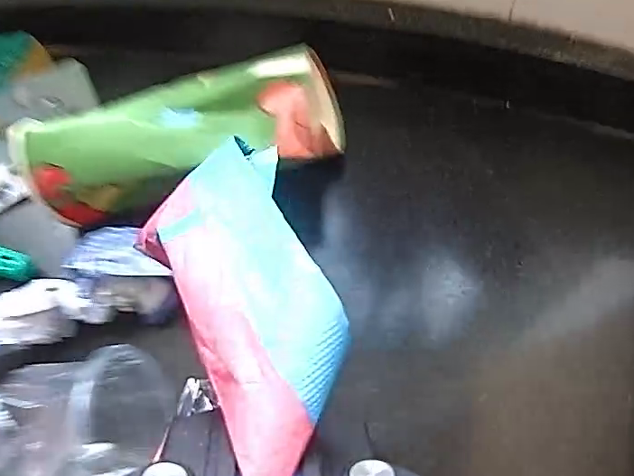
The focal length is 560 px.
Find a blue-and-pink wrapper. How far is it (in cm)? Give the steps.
Position in the image: (265, 317)
Edge pixels: (203, 361), (344, 311)
Size in the image = √((344 − 203)² + (361 − 311)²) = 150 px
True size ≈ 2.7 cm
Distance from the camera = focal length × true size / size in the image = 560 × 2.7 / 150 = 10.1 cm
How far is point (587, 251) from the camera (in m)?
0.217
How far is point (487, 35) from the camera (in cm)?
24.0
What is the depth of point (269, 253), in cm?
10.8
